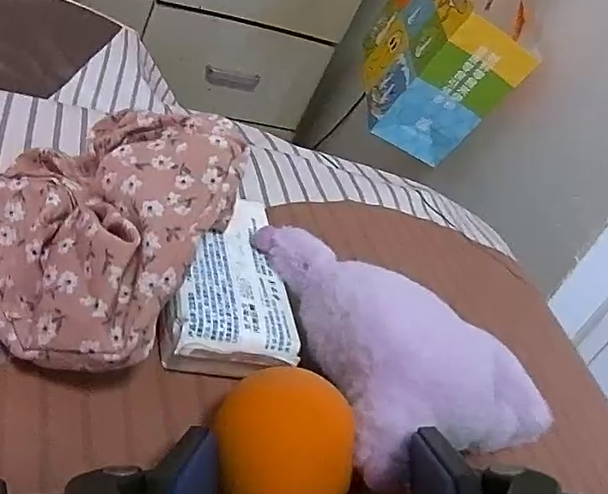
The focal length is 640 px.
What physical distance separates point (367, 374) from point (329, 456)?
3.5cm

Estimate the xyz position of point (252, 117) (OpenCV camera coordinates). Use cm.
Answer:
(-9.5, -23.9, 115.7)

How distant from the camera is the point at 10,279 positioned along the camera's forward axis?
6.62 inches

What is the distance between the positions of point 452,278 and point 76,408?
21.4 centimetres

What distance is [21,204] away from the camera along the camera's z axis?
0.18 metres

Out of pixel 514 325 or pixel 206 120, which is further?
pixel 514 325

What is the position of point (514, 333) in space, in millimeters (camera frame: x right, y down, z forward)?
(108, 43, 314)

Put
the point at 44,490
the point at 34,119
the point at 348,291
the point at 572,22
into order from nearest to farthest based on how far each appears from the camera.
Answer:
the point at 44,490 → the point at 348,291 → the point at 34,119 → the point at 572,22

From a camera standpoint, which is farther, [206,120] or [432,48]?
[432,48]

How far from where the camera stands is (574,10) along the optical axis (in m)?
0.67

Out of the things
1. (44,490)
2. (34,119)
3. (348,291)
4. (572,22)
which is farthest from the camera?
(572,22)

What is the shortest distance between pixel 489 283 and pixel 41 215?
0.25 m

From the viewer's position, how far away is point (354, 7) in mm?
1070

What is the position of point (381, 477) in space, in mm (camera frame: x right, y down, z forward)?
(20, 58, 153)

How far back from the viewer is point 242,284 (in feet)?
0.69

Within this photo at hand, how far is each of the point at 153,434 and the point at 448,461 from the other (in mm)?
91

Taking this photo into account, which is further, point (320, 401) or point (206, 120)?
point (206, 120)

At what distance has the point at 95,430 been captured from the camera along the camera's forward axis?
16.6 cm

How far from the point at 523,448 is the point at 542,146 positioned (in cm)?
52.1

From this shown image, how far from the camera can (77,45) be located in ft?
1.32

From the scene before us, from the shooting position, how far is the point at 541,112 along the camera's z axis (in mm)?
698

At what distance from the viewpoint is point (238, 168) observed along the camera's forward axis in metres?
0.19

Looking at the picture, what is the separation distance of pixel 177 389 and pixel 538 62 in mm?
615
